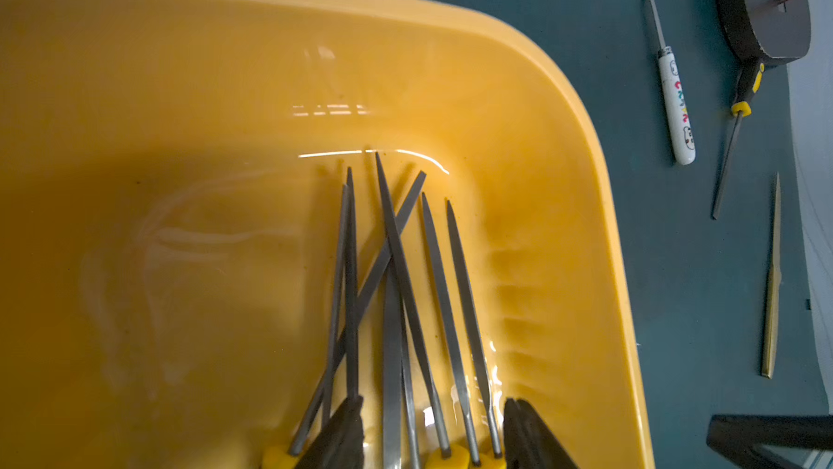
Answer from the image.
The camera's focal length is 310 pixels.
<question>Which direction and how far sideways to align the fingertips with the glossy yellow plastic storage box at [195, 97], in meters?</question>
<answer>left by 0.063</answer>
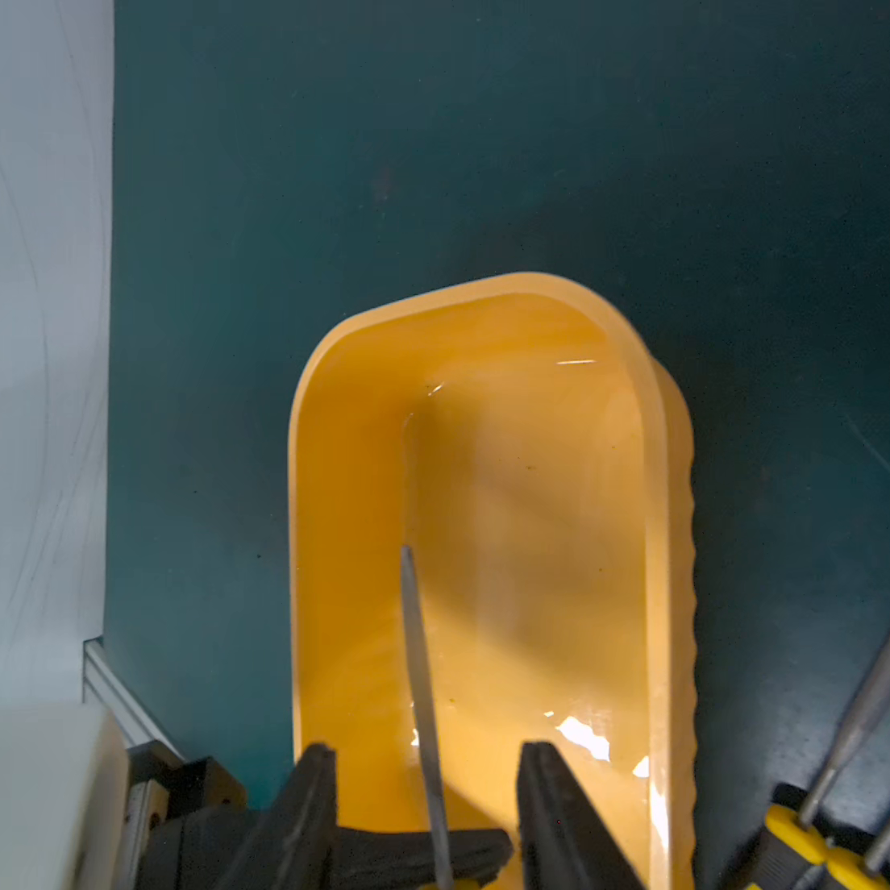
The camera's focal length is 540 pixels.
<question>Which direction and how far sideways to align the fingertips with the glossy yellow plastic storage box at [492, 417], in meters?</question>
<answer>right by 0.041</answer>
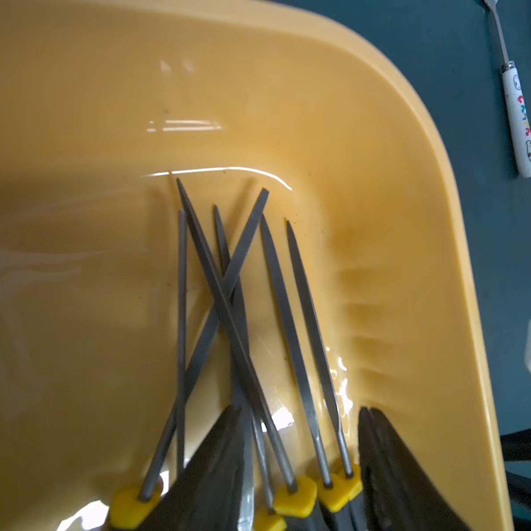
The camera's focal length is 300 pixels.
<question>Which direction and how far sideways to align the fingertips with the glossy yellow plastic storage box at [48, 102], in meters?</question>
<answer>left by 0.063</answer>
